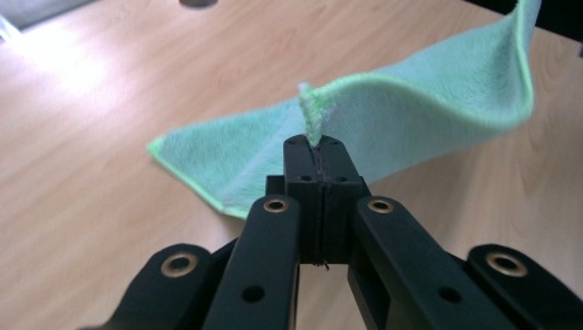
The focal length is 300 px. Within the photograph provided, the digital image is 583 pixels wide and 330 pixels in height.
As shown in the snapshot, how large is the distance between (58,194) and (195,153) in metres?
0.10

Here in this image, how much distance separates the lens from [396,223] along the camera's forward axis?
0.07m

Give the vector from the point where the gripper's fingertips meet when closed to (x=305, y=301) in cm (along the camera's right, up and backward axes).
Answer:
(-0.1, -8.5, -7.8)

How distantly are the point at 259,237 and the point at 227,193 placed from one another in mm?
166

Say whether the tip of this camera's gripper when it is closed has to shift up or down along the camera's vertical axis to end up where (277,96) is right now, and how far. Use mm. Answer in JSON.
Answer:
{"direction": "up", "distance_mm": 68}

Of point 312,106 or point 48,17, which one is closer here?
point 312,106

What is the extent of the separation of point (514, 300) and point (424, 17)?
17.03 inches

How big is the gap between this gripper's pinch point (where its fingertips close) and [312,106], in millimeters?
29

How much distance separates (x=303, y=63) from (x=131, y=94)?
0.570 feet

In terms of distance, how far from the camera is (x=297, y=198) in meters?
0.09

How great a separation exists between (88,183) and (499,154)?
34.9 centimetres

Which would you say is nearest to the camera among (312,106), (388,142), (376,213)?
(376,213)

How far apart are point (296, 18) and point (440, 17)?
197 mm

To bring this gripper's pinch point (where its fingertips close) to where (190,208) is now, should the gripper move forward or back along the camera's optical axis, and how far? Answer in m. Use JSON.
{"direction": "forward", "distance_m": 0.108}

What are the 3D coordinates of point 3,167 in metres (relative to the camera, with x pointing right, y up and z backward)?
(-0.221, -0.001, -0.227)

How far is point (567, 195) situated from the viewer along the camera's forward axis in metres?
0.25

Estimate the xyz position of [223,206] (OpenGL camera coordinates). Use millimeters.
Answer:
(-50, -31, -220)

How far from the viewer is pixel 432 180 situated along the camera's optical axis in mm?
250

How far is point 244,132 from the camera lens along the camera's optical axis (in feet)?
0.85

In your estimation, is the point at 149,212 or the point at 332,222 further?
the point at 149,212

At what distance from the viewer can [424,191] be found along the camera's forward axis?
0.797ft

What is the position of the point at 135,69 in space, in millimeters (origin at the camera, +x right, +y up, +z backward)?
(-157, 96, -298)

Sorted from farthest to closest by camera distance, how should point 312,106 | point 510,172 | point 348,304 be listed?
point 510,172, point 348,304, point 312,106

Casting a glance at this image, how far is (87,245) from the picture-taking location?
0.653 feet

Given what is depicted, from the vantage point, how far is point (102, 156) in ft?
0.78

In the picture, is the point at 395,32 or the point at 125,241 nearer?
the point at 125,241

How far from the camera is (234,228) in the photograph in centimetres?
21.4
